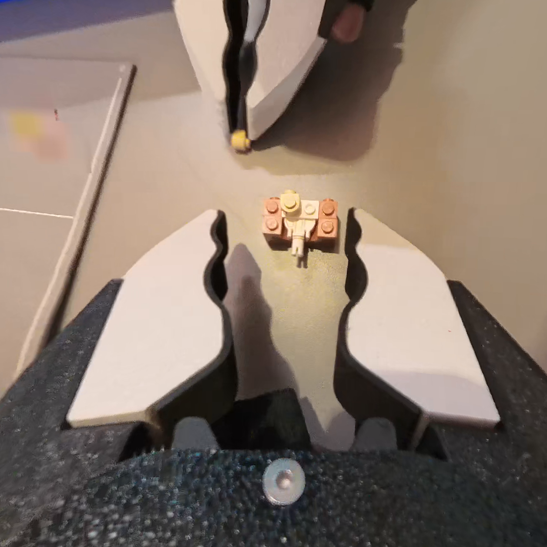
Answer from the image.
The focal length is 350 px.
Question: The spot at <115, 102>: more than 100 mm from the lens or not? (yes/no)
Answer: yes

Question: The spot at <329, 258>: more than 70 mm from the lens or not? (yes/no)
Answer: yes

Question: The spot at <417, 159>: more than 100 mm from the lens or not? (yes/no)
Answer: yes

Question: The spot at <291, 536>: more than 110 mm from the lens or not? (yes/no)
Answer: no

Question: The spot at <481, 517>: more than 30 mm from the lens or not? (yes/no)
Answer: yes

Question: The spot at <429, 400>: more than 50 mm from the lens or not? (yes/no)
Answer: yes

